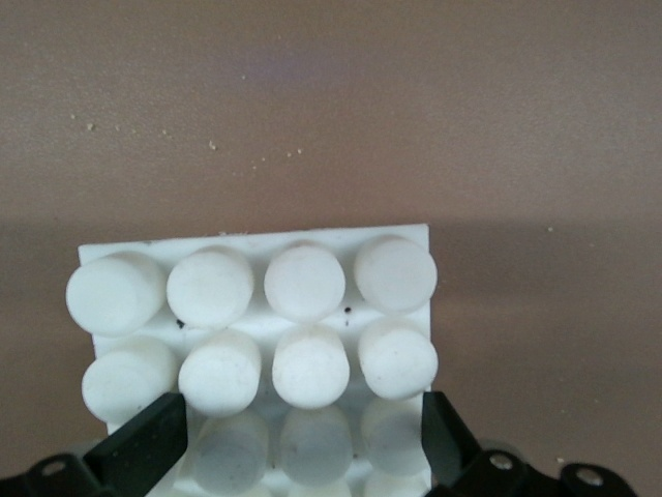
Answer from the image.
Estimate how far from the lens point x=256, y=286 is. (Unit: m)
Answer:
0.149 metres
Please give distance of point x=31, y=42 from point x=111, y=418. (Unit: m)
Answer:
0.129 metres
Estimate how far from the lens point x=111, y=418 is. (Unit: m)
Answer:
0.135 metres
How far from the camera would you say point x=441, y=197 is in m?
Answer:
0.153 metres
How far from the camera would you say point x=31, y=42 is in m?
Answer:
0.133 metres
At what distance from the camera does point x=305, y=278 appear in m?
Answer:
0.134 metres
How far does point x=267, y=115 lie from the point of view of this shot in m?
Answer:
0.143 metres
